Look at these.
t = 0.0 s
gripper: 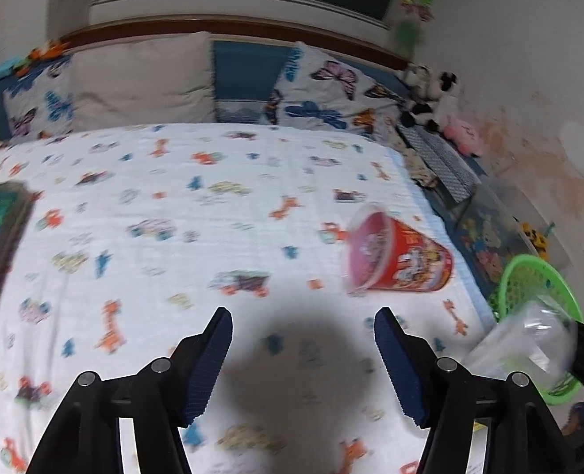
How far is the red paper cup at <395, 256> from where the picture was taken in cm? 23 centimeters
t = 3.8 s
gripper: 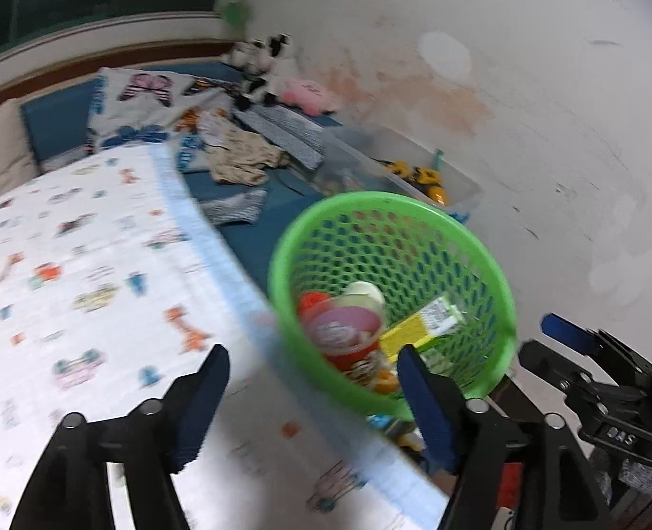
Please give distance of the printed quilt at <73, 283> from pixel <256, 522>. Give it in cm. 27 centimeters
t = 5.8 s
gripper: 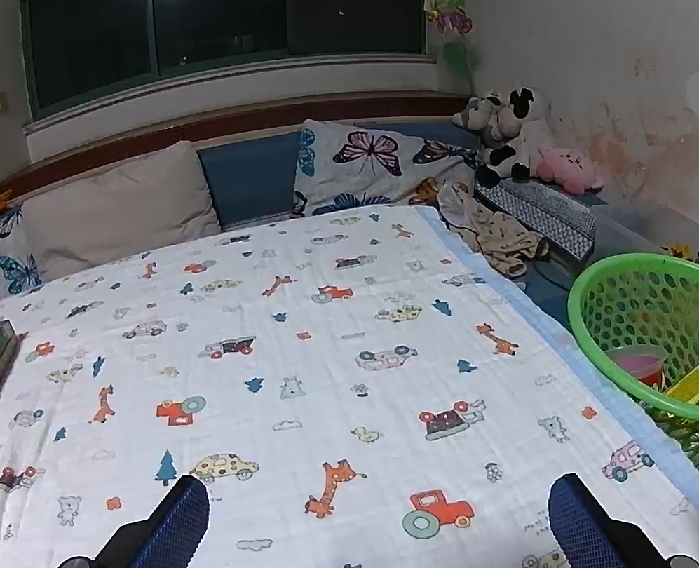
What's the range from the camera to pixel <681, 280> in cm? 43 centimeters
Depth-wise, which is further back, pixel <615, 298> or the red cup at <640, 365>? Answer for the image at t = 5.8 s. pixel <615, 298>
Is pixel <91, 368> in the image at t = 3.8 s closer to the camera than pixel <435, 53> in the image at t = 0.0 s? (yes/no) yes
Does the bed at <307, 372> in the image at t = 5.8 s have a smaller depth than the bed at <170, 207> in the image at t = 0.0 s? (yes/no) no
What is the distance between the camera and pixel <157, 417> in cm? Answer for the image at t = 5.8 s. 32 centimeters
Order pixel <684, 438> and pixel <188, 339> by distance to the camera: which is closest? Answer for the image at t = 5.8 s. pixel <684, 438>
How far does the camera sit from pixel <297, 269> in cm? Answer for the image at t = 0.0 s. 28 centimeters
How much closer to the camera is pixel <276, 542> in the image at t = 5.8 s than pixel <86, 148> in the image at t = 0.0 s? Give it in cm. 12 centimeters
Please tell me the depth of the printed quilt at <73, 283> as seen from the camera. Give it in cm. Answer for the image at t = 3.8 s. 21 centimeters
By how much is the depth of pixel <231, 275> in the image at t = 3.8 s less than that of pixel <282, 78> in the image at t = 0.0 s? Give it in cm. 72 centimeters
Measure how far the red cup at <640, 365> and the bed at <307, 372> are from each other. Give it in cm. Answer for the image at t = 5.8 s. 33 centimeters
